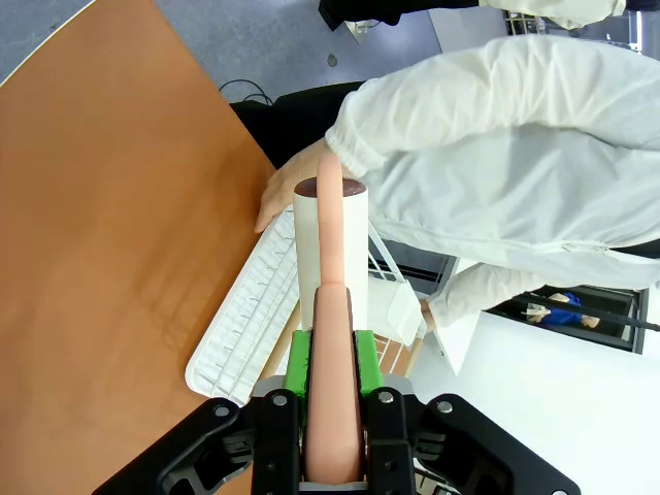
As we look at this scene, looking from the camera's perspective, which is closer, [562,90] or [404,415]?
[404,415]

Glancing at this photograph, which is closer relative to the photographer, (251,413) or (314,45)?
(251,413)

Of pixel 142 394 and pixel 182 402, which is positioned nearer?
pixel 142 394

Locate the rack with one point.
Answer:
(241, 320)

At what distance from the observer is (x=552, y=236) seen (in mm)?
446

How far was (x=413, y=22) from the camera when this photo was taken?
7.716 ft

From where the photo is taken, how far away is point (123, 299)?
374mm

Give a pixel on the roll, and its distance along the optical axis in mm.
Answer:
[355, 245], 183 mm

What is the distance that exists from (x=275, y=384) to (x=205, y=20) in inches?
56.23

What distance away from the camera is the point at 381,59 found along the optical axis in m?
2.09

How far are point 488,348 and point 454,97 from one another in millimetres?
1563

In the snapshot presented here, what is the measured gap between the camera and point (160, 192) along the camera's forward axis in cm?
39.5

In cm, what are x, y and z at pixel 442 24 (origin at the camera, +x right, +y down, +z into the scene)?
(97.0, -195.8, 268.5)

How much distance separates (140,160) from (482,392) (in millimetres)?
1664

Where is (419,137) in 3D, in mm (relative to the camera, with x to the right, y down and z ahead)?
(101, -130, 401)

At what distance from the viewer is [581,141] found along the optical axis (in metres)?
0.39

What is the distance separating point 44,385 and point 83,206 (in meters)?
0.20

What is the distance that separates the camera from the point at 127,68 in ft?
1.07

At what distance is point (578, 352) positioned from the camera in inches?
58.64
